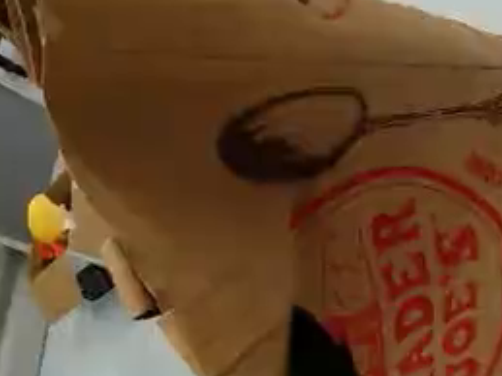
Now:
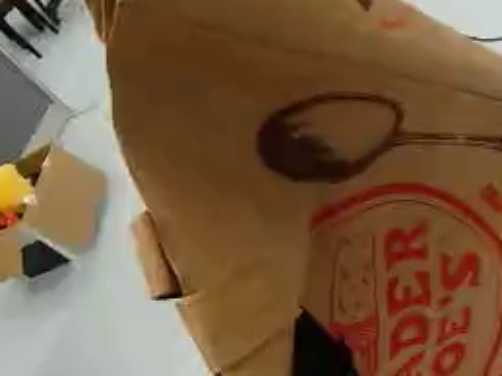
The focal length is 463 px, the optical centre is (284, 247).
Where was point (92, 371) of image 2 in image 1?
out of view
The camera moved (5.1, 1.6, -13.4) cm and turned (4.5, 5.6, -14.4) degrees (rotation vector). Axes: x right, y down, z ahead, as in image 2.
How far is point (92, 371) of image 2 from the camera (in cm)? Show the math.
Same point in image 1: out of view, so can't triangulate
Estimated depth ≈ 148.0 cm
